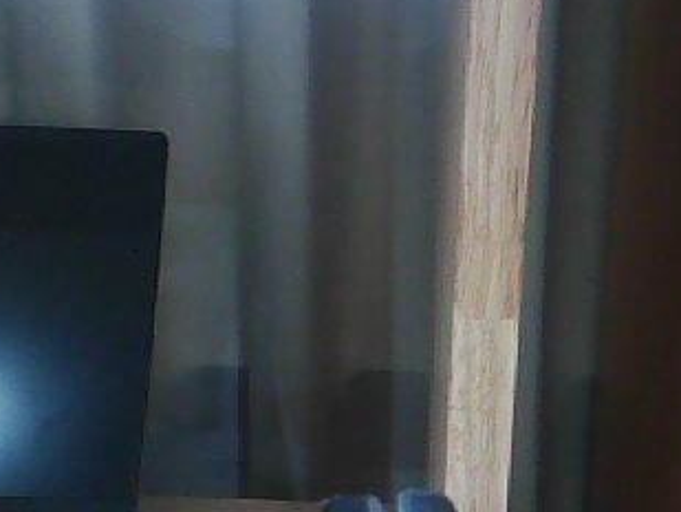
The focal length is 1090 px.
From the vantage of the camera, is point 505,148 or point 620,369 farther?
point 620,369

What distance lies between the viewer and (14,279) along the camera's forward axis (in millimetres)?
569

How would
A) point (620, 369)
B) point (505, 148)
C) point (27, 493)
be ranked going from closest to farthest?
point (505, 148) < point (27, 493) < point (620, 369)

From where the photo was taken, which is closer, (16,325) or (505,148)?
(505,148)

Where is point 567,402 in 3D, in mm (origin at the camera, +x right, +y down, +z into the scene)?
(148, 96, 697)

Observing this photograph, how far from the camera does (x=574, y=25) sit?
64.7 centimetres

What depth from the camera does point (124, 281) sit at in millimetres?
572

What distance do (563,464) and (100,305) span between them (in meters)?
0.328

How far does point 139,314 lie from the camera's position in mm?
569

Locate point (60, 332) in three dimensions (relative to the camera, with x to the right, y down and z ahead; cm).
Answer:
(-14.4, 4.0, 56.4)

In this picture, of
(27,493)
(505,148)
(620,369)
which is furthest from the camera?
(620,369)

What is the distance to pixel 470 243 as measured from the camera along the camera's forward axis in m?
0.303

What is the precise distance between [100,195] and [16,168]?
4.6 cm

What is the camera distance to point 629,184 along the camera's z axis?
64.4 cm

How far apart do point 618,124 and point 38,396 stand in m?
0.364

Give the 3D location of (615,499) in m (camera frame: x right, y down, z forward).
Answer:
(0.180, 0.159, 0.696)

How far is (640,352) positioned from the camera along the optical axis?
64.1 centimetres

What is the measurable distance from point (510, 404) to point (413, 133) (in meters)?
0.375

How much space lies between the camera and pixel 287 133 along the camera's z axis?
66.2 cm

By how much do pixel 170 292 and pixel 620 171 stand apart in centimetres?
28.2

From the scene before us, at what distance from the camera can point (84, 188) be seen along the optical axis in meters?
0.588

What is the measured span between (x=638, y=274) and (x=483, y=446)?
1.152 feet
